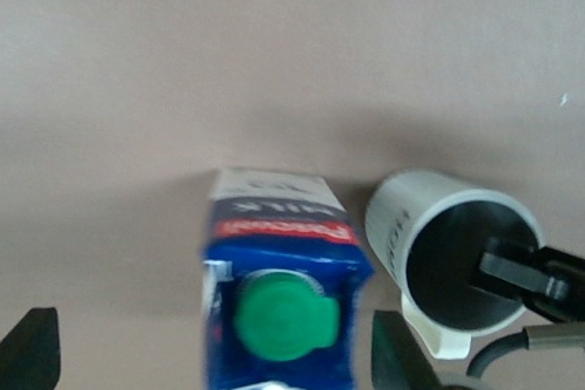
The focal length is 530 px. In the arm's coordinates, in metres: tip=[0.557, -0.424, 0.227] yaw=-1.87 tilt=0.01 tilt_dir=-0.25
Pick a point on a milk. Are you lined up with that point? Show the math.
Milk: pixel (284, 356)
Going straight down, the gripper lands at: (221, 301)
Gap right in the image ~ 0.023 m
Gap up in the image ~ -0.017 m
Image right, in the arm's axes = (cos(yaw), sin(yaw)) = (cos(-1.87), sin(-1.87)) = (-0.295, -0.956)
Image up, in the arm's axes = (-sin(yaw), cos(yaw)) = (0.956, -0.295)
Move = gap right * image right + gap up * image up = 0.023 * (-0.295, -0.956) + (-0.017) * (0.956, -0.295) = (-0.023, -0.017) m
Target = tip + move = (0.557, -0.424) + (-0.023, -0.017) = (0.534, -0.441) m
Length of the move = sqrt((-0.023)**2 + (-0.017)**2) = 0.029 m
Lined up (within 0.02 m)? 0.029 >= 0.02, so no
